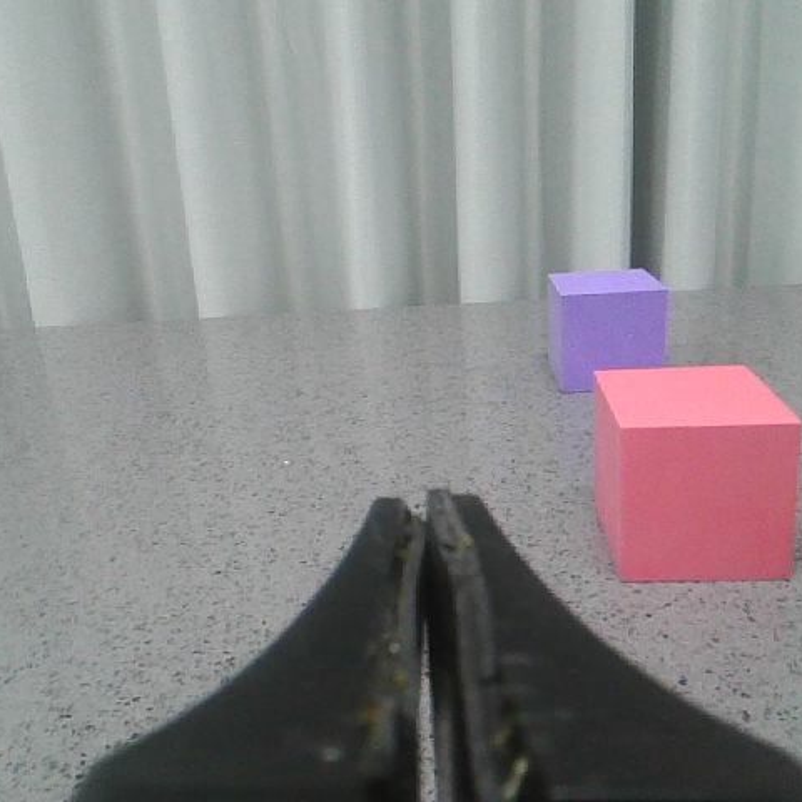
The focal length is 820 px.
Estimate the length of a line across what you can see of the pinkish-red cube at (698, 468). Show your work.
Physical span ≈ 8.2 cm
Endpoints: (698, 366), (698, 580)
Span in pixels = 580 − 366 = 214 px
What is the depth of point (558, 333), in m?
0.485
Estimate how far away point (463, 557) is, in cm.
9.6
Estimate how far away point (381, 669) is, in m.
0.073
